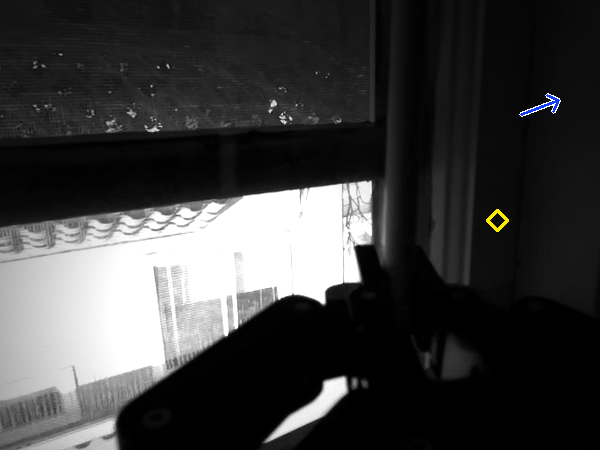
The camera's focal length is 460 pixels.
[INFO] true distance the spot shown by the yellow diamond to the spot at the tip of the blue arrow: 6.6 cm.
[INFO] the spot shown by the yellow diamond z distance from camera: 24.3 cm.
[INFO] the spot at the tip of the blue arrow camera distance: 22.7 cm.
